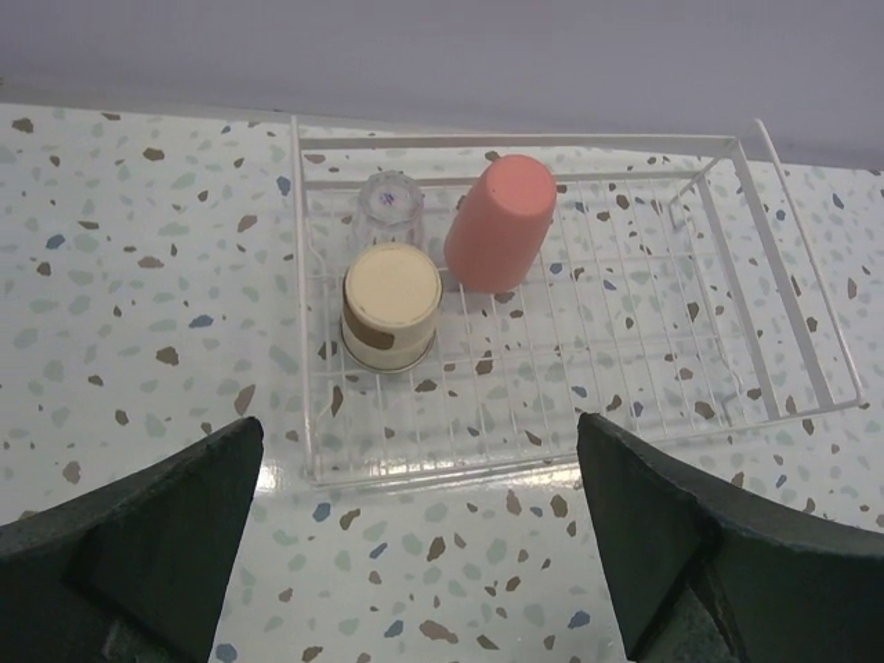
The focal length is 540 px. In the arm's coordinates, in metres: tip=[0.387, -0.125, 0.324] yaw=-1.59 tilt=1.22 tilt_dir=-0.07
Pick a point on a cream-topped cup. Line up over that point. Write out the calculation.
Cream-topped cup: pixel (391, 283)
Going straight down, the gripper lands at: (375, 504)
Gap right in the image ≈ -0.002 m
Gap up in the image ≈ 0.132 m
Image right, in the arm's axes = (cos(yaw), sin(yaw)) = (cos(-1.59), sin(-1.59)) = (-0.019, -1.000)
Image up, in the arm's axes = (-sin(yaw), cos(yaw)) = (1.000, -0.019)
Move = gap right · image right + gap up · image up = -0.002 · (-0.019, -1.000) + 0.132 · (1.000, -0.019) = (0.132, -0.001) m
Target = tip + move = (0.387, -0.125) + (0.132, -0.001) = (0.519, -0.126) m
Length of the move = √(0.132² + (-0.001)²) = 0.132 m
Lined up already (within 0.02 m)? 0.132 ≥ 0.02, so no
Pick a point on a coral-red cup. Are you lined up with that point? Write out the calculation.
Coral-red cup: pixel (502, 221)
Going straight down, the gripper lands at: (375, 504)
Gap right in the image ≈ 0.073 m
Gap up in the image ≈ 0.181 m
Image right, in the arm's axes = (cos(yaw), sin(yaw)) = (cos(-1.59), sin(-1.59)) = (-0.019, -1.000)
Image up, in the arm's axes = (-sin(yaw), cos(yaw)) = (1.000, -0.019)
Move = gap right · image right + gap up · image up = 0.073 · (-0.019, -1.000) + 0.181 · (1.000, -0.019) = (0.180, -0.076) m
Target = tip + move = (0.387, -0.125) + (0.180, -0.076) = (0.567, -0.201) m
Length of the move = √(0.180² + (-0.076)²) = 0.195 m
Lined up (within 0.02 m)? 0.195 ≥ 0.02, so no
